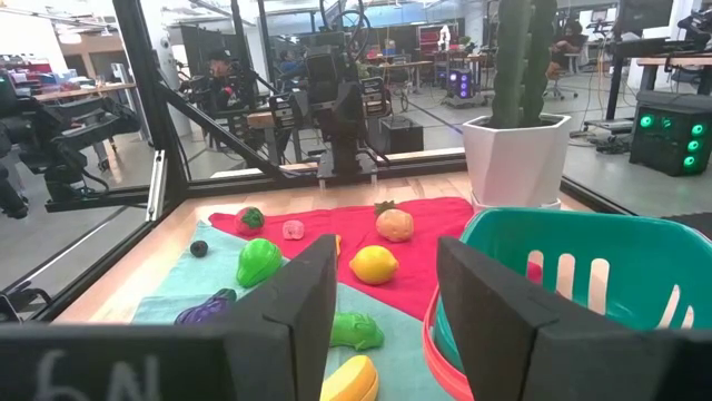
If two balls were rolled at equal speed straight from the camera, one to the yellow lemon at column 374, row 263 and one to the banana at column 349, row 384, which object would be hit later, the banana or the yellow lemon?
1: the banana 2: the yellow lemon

2

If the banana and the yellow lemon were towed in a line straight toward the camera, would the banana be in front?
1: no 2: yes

2

